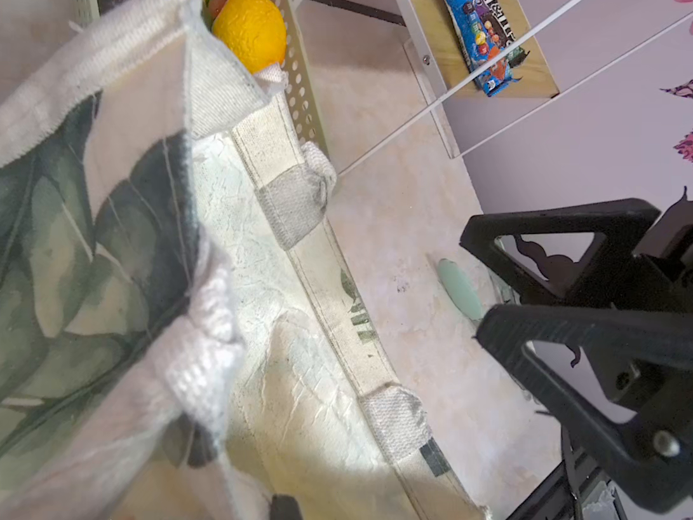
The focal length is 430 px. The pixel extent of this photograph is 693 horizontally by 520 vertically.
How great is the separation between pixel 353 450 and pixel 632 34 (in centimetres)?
69.1

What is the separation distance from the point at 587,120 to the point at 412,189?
28.6 centimetres

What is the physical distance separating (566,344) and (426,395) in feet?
1.30

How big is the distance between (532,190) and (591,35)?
213 mm

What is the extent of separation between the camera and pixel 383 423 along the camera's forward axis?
26.4 centimetres

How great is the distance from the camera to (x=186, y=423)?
0.07m

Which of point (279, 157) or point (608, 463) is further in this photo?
point (279, 157)

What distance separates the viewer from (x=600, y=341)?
0.16 m

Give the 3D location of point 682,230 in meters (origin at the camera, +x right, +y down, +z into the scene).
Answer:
(0.148, -0.011, 0.228)

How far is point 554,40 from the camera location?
2.443 ft

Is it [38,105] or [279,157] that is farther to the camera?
[279,157]

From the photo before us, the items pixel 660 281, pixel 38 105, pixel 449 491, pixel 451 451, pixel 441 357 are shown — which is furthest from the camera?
pixel 441 357

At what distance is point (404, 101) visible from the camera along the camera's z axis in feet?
2.36

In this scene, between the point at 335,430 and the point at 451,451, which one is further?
the point at 451,451

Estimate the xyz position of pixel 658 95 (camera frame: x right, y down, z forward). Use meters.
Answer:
(0.405, -0.202, 0.677)

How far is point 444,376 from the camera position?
1.874 ft

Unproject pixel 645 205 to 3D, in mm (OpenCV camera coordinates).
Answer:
(134, -22, 230)

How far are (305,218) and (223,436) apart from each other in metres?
0.18

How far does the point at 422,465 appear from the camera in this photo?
260mm

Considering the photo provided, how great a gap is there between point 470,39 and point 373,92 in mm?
217

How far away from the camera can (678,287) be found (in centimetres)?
20.2

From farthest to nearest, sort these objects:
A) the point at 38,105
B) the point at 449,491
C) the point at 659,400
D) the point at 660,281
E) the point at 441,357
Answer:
the point at 441,357 > the point at 449,491 > the point at 660,281 > the point at 659,400 > the point at 38,105

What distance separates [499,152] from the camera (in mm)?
816
